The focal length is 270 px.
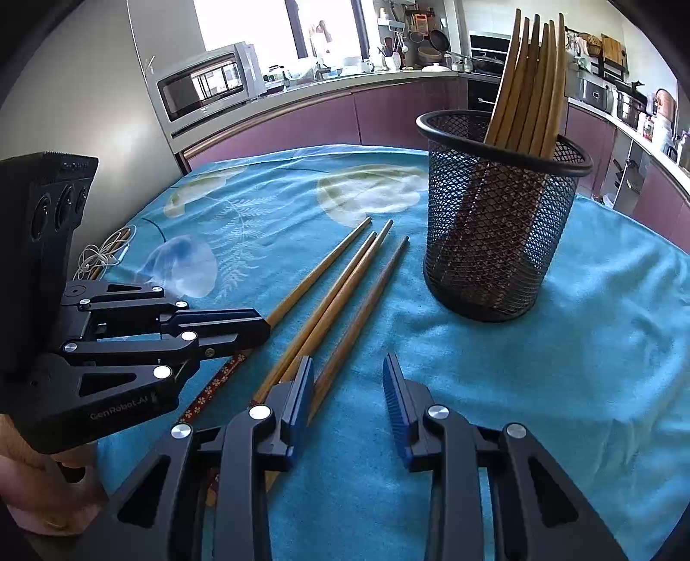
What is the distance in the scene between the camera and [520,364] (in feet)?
0.379

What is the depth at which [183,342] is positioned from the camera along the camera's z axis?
10.2 cm

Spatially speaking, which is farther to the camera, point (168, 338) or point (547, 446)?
point (168, 338)

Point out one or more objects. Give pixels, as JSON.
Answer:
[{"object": "black mesh holder", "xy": [496, 225]}, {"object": "microwave", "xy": [207, 82]}]

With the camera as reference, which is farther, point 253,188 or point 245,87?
point 245,87

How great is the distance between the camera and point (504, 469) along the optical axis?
0.180ft

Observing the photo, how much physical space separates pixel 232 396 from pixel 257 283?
8.7cm

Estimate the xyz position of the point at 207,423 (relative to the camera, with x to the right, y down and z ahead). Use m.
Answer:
(-0.079, 0.070, 0.123)

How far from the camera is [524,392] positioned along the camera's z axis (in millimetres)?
105

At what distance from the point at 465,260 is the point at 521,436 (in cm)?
8.7

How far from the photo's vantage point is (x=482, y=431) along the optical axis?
72mm

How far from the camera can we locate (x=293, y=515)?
0.289ft

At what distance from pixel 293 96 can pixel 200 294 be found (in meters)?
0.830

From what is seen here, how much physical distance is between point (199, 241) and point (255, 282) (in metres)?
0.117

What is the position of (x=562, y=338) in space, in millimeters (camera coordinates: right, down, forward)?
(129, 23, 117)

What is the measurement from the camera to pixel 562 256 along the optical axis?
0.509ft

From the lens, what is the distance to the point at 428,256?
0.156m

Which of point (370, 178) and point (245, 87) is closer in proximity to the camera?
point (370, 178)
